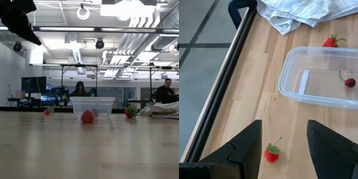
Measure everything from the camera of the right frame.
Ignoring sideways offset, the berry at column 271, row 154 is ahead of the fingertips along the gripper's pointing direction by seventeen centimetres.
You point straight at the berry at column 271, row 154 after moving one centimetre to the left and fifteen centimetres down.
